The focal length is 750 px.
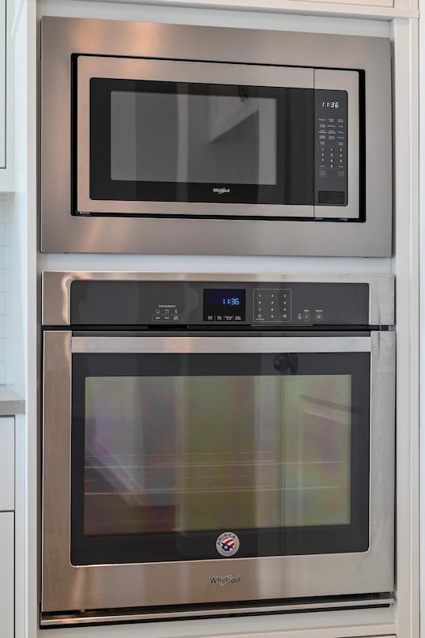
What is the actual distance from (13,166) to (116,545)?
94 cm

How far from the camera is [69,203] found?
4.71ft

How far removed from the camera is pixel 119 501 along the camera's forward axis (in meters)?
1.46

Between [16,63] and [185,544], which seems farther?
[16,63]

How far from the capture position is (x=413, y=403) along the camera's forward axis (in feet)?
5.20

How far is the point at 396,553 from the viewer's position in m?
1.57

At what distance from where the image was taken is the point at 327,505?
154 centimetres

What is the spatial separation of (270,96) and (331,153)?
0.56 ft

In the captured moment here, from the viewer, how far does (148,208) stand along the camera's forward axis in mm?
1474

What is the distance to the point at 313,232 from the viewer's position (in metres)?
1.55

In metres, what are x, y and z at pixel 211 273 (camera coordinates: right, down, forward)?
(0.00, -0.09, 1.50)

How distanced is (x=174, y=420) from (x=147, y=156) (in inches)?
20.8

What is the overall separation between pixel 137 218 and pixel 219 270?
0.64 ft

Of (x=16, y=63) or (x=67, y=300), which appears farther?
(x=16, y=63)

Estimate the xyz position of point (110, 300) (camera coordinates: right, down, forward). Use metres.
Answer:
(-0.20, -0.04, 1.45)

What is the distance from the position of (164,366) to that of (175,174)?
38 cm

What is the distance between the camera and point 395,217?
1.58 meters

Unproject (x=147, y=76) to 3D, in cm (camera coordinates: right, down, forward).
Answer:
(-13, -48, 147)

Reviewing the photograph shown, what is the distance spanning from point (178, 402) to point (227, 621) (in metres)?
0.46

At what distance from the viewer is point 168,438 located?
4.85 ft
